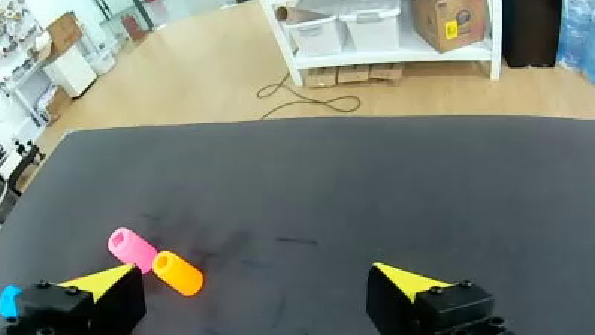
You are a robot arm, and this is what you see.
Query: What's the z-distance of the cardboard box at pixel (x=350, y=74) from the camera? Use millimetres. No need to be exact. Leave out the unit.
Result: 1560
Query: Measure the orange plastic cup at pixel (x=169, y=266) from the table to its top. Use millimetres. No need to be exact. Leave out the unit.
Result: 51
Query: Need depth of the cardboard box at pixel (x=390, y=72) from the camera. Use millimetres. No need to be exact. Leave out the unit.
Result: 1448
